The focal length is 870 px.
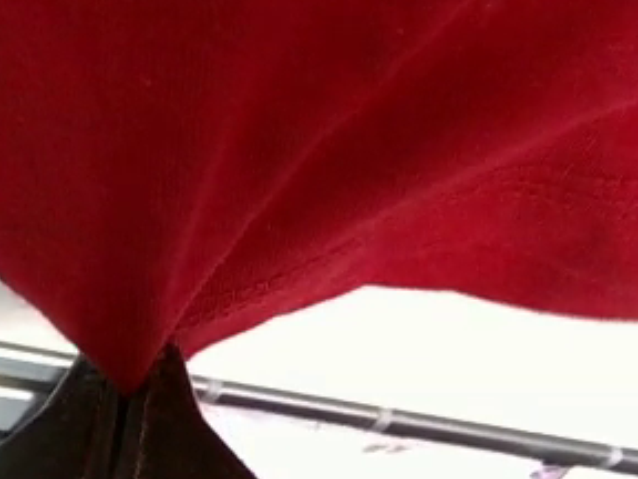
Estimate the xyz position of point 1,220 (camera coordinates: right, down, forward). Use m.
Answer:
(-0.049, -0.003, 0.129)

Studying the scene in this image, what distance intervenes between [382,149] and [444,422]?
13.2cm

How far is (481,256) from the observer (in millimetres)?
167

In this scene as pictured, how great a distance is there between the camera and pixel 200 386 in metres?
0.202

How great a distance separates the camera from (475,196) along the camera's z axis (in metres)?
0.152

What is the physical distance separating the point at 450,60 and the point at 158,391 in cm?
6.0

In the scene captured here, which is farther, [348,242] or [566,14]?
[348,242]

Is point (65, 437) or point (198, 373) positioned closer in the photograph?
point (65, 437)

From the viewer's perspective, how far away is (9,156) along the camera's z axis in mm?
121

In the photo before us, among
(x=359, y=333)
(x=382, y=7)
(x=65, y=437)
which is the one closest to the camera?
(x=65, y=437)

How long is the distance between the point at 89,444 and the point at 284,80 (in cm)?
5.5

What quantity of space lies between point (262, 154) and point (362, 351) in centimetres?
8.6

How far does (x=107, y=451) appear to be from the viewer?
92 millimetres

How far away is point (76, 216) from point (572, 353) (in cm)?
13.7

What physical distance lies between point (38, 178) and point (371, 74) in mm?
49

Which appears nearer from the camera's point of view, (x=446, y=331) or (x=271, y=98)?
(x=271, y=98)

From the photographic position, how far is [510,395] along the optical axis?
0.235 metres

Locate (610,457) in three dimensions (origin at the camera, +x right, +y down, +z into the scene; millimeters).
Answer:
(90, 69, 290)

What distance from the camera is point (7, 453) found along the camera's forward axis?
90 millimetres

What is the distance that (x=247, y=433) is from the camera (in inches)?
8.84

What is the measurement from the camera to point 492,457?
0.870 ft

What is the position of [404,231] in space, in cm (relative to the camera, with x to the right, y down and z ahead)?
(1.4, -0.1, 15.6)

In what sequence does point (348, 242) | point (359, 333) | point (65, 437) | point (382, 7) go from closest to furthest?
point (65, 437)
point (382, 7)
point (348, 242)
point (359, 333)
